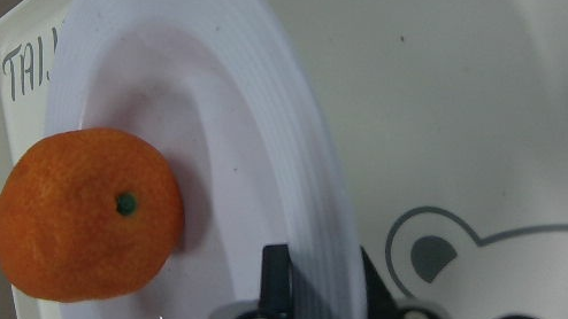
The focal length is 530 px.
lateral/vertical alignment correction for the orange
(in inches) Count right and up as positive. (-3, 0)
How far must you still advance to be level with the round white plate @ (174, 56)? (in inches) 2
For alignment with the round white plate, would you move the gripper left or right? left
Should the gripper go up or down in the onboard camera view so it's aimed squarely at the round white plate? up
